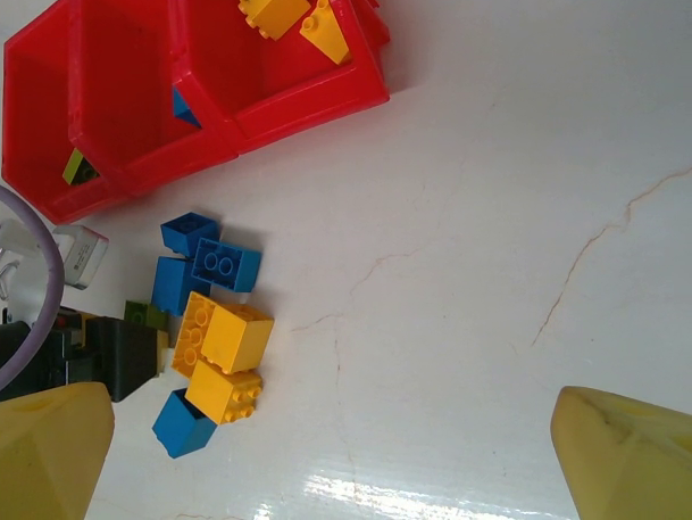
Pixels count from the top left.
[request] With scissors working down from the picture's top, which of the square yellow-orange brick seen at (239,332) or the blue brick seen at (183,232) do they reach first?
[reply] The blue brick.
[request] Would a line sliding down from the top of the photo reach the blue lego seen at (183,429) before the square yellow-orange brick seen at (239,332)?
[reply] No.
